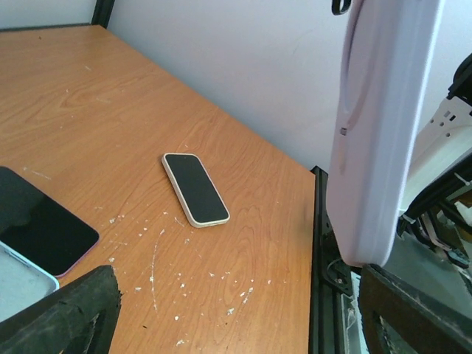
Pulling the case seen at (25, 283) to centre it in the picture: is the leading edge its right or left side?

Right

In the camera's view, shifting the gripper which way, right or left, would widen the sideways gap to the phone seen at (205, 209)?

Right

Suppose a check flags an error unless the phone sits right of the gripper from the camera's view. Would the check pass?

No

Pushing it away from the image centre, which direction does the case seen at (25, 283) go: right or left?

Left

